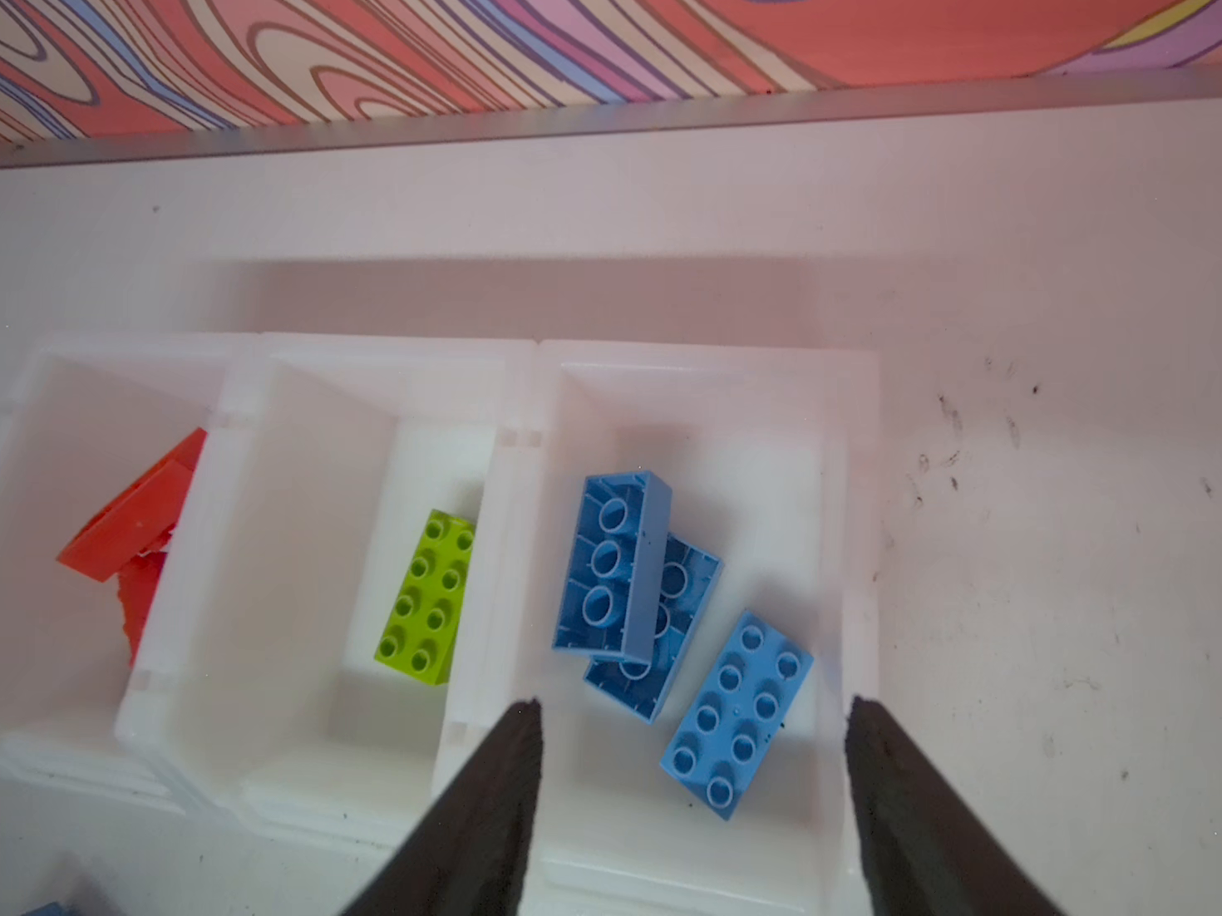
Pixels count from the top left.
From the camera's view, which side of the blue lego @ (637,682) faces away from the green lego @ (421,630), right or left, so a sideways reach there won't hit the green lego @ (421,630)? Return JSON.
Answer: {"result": "right"}
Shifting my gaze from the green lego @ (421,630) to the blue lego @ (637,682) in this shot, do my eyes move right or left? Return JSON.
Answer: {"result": "right"}
